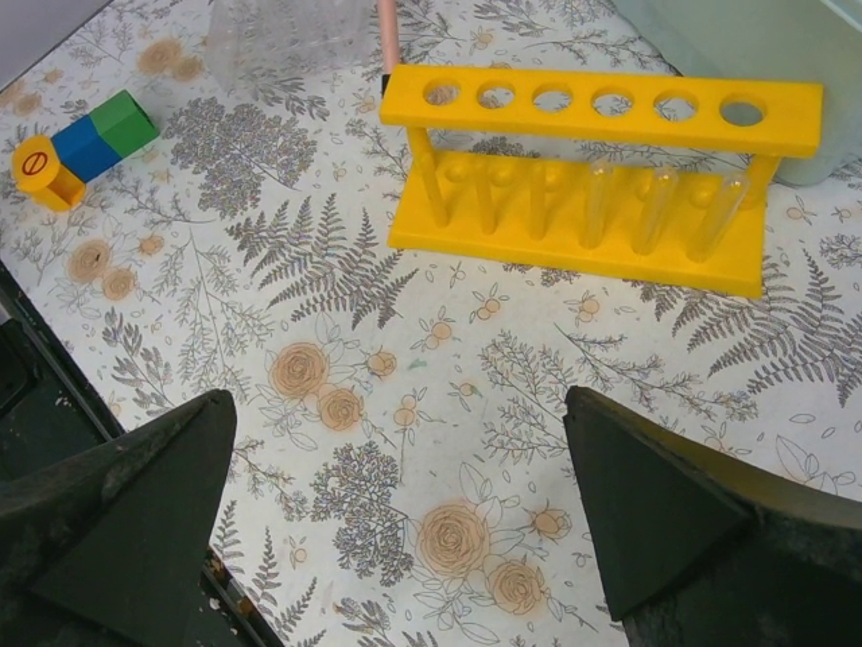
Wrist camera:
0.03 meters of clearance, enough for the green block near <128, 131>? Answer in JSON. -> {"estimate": false}
